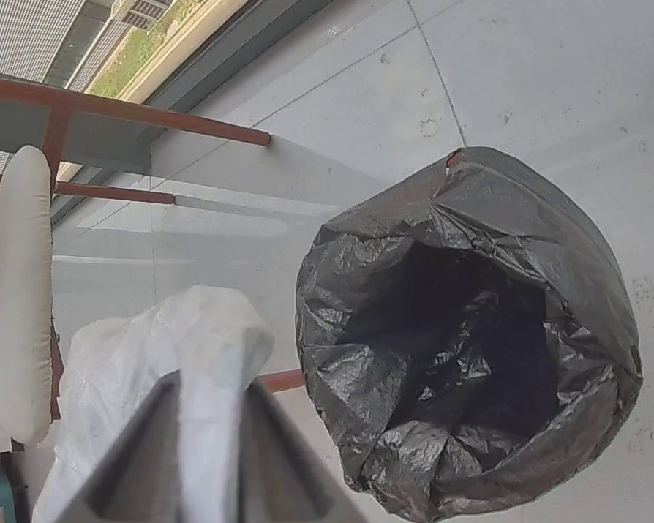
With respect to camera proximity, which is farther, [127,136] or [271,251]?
[127,136]

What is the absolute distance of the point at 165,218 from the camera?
893mm

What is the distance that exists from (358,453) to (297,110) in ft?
1.771

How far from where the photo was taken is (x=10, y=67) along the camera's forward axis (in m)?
0.598

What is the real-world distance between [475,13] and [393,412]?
48.2 centimetres

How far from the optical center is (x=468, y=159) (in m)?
0.246

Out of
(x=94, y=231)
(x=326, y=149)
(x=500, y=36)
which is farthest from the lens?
(x=94, y=231)

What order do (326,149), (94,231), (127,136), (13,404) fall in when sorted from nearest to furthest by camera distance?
(13,404) < (326,149) < (127,136) < (94,231)

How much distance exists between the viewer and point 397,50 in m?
0.520

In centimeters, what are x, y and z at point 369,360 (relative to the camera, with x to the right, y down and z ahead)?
(3.4, 7.7, 30.6)

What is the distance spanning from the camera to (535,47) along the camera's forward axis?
16.21 inches

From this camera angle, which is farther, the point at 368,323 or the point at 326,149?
the point at 326,149

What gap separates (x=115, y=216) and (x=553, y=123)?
115.6 cm

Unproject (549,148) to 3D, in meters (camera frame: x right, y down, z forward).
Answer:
(0.265, -0.117, 0.422)

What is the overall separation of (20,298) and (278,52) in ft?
2.016

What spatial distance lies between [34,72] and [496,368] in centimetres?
102.6

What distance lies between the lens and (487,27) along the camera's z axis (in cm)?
44.1

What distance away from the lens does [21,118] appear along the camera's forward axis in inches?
25.78

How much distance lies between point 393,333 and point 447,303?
55 mm

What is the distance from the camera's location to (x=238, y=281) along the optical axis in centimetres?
73.0

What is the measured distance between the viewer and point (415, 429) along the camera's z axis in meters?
0.274

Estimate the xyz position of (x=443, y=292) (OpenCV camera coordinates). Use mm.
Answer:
(97, 27, 329)

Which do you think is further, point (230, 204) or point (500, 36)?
point (230, 204)
